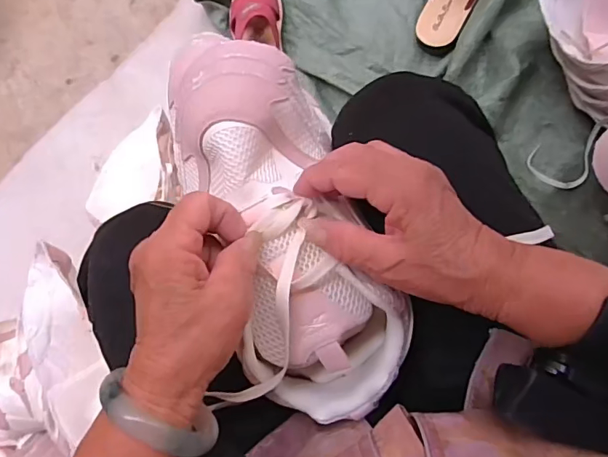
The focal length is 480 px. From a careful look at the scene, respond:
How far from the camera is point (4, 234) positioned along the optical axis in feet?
2.861

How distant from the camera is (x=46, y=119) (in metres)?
0.862

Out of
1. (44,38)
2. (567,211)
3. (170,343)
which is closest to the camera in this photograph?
(170,343)

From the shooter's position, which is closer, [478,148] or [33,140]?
[478,148]

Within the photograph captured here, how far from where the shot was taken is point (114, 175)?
77.2 cm

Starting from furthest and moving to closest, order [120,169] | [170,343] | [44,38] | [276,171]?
1. [44,38]
2. [120,169]
3. [276,171]
4. [170,343]

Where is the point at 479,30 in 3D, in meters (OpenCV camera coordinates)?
(0.255, -0.287, 0.693)

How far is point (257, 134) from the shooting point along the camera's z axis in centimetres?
30.3

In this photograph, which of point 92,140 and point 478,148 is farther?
point 92,140

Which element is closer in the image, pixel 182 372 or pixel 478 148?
pixel 182 372

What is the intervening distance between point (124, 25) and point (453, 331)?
77.9 centimetres

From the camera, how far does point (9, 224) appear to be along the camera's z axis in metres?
0.871

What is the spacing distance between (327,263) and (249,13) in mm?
567

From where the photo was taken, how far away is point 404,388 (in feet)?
1.165

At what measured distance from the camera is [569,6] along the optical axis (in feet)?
2.039

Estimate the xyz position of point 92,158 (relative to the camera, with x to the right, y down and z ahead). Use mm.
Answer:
(-375, -124, 847)

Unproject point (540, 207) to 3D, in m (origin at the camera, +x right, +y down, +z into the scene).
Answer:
(0.346, -0.031, 0.698)

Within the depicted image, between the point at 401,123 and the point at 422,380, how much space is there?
0.611 ft

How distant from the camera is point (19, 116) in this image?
87.2cm

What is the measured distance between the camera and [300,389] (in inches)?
13.18

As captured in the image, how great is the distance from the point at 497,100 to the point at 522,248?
0.502 metres

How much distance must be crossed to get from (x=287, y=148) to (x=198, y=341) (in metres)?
0.149
